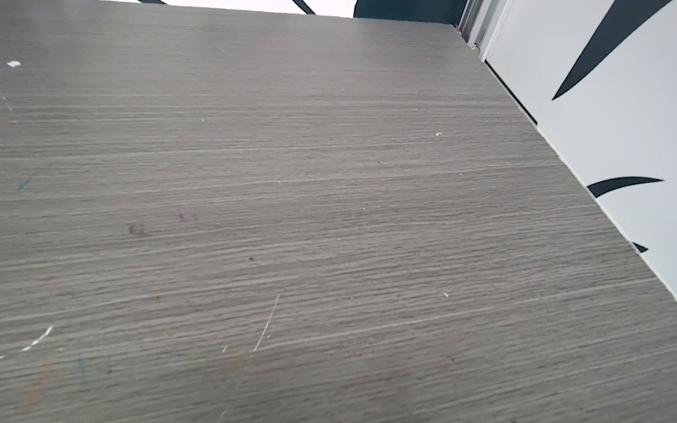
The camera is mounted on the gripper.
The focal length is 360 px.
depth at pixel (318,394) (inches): 6
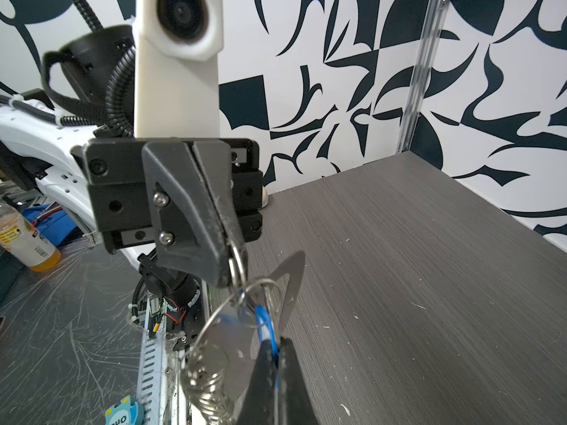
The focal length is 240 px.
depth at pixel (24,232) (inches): 21
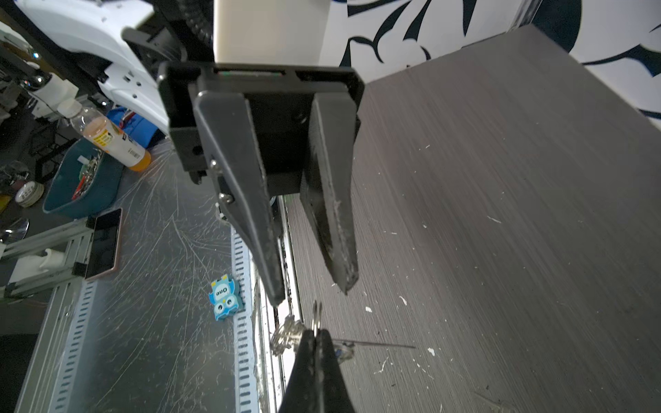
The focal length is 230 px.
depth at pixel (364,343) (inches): 14
